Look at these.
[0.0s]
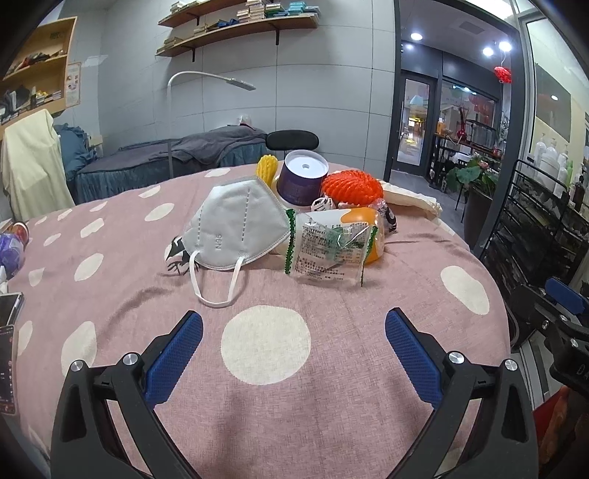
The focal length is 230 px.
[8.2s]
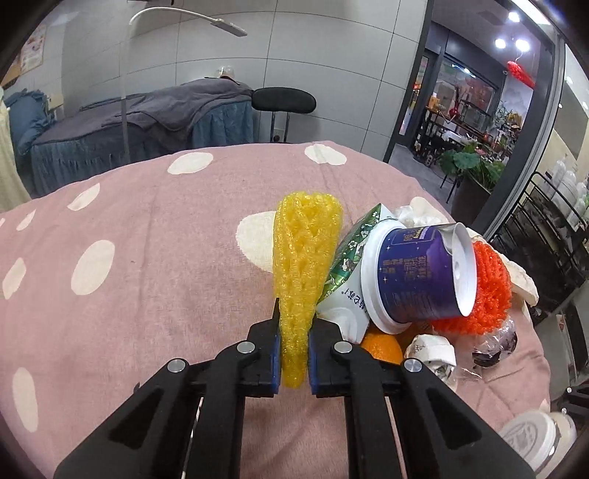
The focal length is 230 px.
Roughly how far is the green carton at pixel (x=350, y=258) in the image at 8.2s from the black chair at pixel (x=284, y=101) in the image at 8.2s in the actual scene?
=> Going straight from the green carton at pixel (x=350, y=258) in the image at 8.2s to the black chair at pixel (x=284, y=101) in the image at 8.2s covers 1050 mm.
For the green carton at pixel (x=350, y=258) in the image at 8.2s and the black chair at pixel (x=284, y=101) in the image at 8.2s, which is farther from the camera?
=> For the green carton at pixel (x=350, y=258) in the image at 8.2s versus the black chair at pixel (x=284, y=101) in the image at 8.2s, the deeper object is the black chair.
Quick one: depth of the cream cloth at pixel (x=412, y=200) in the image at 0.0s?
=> Looking through the camera, the cream cloth at pixel (x=412, y=200) in the image at 0.0s is about 303 mm away.
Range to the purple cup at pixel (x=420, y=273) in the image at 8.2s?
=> Measured from the camera, the purple cup at pixel (x=420, y=273) in the image at 8.2s is 120 mm away.
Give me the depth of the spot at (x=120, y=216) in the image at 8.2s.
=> The spot at (x=120, y=216) in the image at 8.2s appears at a camera distance of 209 mm.
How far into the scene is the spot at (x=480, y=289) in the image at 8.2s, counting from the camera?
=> The distance between the camera and the spot at (x=480, y=289) in the image at 8.2s comes out to 131 mm.
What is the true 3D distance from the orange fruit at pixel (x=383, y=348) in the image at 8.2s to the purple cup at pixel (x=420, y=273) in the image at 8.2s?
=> Taking depth into account, the orange fruit at pixel (x=383, y=348) in the image at 8.2s and the purple cup at pixel (x=420, y=273) in the image at 8.2s are 64 mm apart.
